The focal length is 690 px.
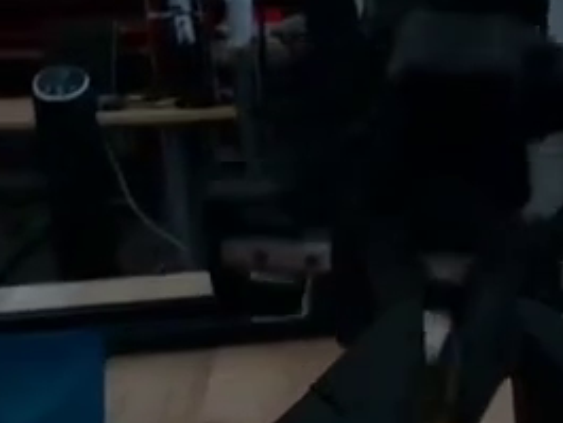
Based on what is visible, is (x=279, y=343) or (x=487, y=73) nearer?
(x=487, y=73)

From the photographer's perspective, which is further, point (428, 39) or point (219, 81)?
point (219, 81)

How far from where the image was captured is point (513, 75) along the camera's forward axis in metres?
0.23

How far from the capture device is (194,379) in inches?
22.57

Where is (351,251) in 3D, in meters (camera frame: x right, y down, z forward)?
(0.025, 0.014, 0.243)

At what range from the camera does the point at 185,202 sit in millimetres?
3139

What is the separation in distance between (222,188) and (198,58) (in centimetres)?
266.2

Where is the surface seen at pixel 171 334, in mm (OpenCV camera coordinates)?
(-93, 108, 628)

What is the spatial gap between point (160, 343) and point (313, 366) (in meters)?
0.14

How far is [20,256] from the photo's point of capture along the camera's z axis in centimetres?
365.7

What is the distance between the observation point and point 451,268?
23.4 cm

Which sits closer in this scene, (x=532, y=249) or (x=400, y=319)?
(x=400, y=319)

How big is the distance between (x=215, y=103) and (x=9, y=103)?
0.87 meters

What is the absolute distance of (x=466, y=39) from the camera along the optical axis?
0.808ft

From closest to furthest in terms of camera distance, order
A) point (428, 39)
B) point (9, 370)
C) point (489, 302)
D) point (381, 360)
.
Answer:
point (381, 360) < point (489, 302) < point (428, 39) < point (9, 370)

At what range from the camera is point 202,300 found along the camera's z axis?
2.263 feet

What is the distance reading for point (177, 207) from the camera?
3.15 meters

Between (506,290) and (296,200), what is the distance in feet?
0.32

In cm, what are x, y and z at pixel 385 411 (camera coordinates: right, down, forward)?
(1.1, 2.0, 6.8)

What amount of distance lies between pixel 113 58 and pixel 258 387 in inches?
133.82

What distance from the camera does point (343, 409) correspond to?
0.227 ft

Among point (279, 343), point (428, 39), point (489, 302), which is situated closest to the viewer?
point (489, 302)

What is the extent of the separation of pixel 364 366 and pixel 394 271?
0.521 feet
